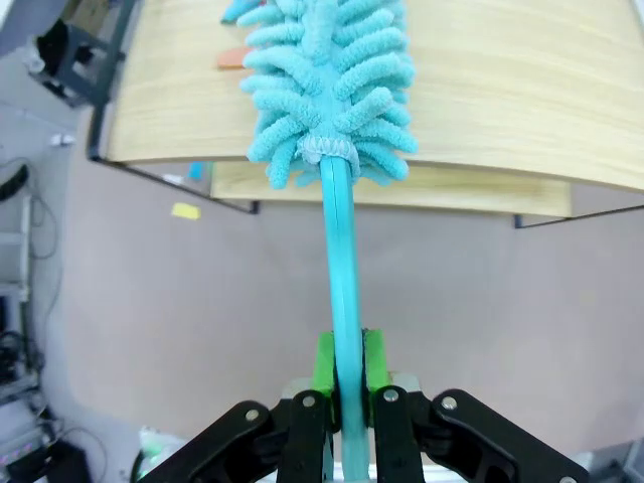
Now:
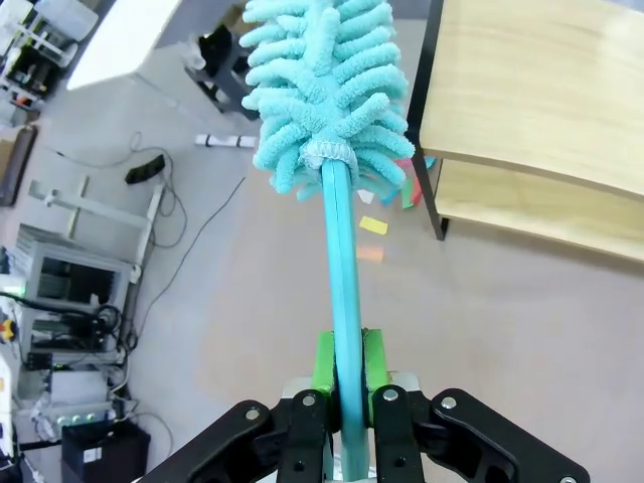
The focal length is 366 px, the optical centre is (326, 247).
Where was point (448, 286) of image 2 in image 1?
[269, 261]
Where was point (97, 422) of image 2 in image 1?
[34, 451]
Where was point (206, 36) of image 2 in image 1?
[44, 35]
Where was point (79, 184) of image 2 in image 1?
out of view
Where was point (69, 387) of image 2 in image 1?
[0, 425]
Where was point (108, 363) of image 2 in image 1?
[25, 389]
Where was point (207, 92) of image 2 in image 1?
[55, 90]
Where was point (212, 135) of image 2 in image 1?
[66, 133]
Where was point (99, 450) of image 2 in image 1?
[44, 478]
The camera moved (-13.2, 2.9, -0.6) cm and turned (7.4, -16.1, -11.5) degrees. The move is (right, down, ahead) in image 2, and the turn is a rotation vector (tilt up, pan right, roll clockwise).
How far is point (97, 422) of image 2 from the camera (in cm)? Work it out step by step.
Same point in image 1: (34, 451)
Lens distortion: too large to triangulate
Estimated depth ≈ 163.2 cm
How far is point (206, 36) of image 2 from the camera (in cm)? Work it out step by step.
Same point in image 1: (44, 35)
Lens distortion: too large to triangulate
Estimated depth ≈ 151.2 cm
